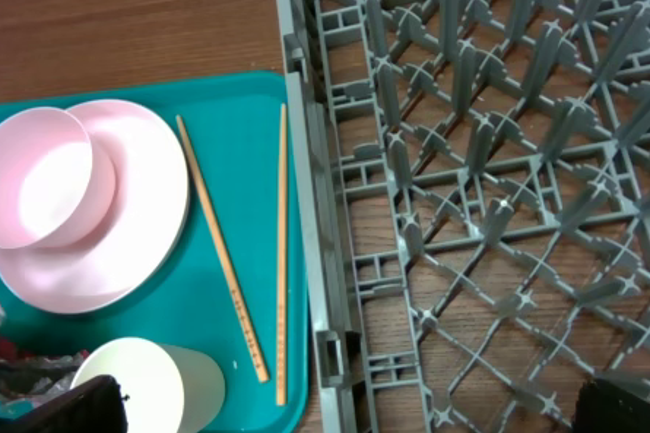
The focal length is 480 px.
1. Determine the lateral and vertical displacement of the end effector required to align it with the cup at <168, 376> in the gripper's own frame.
Left: 10.6cm and down: 12.2cm
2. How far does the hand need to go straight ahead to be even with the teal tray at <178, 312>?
~24.2cm
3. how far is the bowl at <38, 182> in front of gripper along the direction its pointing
~33.0cm
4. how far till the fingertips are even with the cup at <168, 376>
~14.3cm
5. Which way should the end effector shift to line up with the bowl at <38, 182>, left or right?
Left
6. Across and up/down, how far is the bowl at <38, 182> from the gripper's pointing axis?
Left: 28.2cm and down: 6.7cm
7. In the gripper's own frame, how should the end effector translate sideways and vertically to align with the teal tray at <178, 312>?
Left: 13.6cm and down: 14.5cm
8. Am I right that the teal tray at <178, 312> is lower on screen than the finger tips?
No
